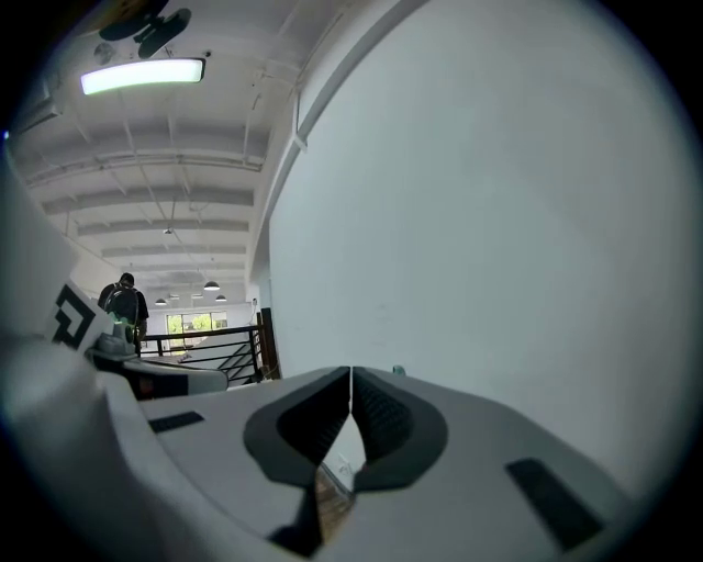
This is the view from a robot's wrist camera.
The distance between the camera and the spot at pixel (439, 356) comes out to 10.5 inches.
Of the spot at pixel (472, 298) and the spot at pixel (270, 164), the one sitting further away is the spot at pixel (270, 164).
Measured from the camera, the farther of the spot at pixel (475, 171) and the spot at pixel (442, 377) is the spot at pixel (442, 377).
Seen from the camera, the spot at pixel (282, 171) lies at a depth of 40.2 inches.
